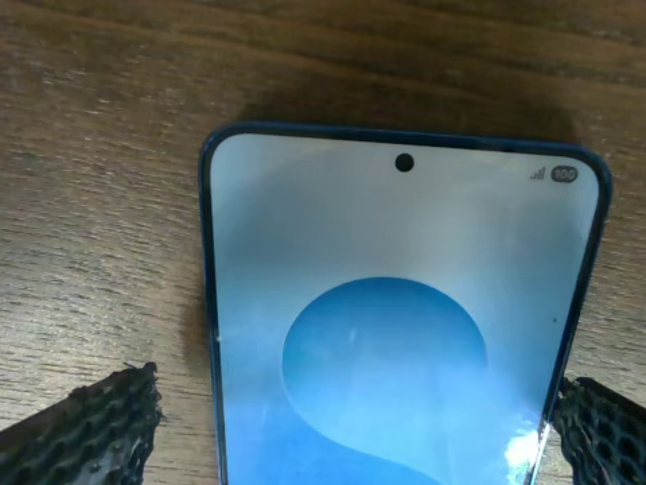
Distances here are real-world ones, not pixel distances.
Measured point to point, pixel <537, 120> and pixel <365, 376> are 6.3 centimetres apart.
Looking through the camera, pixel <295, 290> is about 9.0 centimetres away.
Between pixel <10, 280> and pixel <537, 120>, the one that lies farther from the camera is pixel <10, 280>.
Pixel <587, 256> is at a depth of 8.1 centimetres.
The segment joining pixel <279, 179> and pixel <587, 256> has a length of 6.2 centimetres.
